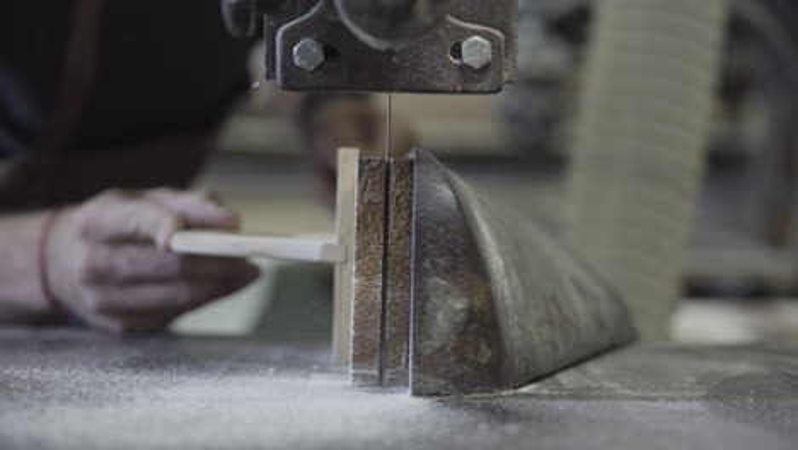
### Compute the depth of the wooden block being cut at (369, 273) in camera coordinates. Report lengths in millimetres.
802

